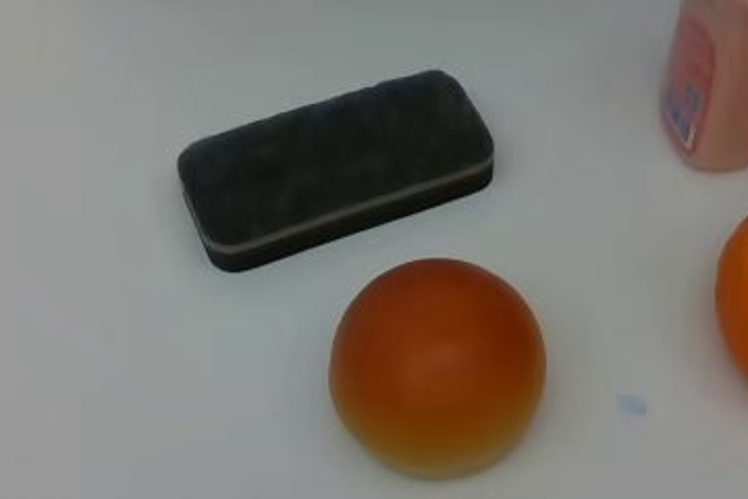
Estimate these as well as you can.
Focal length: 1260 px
Measured from the camera, the closer of the peach-coloured fruit at (x=439, y=364) and the dark eraser block at (x=335, y=169) is the peach-coloured fruit.
The physical width of the peach-coloured fruit at (x=439, y=364) comes out to 60 mm.
Going straight from the dark eraser block at (x=335, y=169) to the pink bottle at (x=738, y=44) covers 135 mm.
In this image, the depth of the pink bottle at (x=738, y=44) is roughly 387 mm.
The overall length of the dark eraser block at (x=335, y=169) works out to 104 mm.
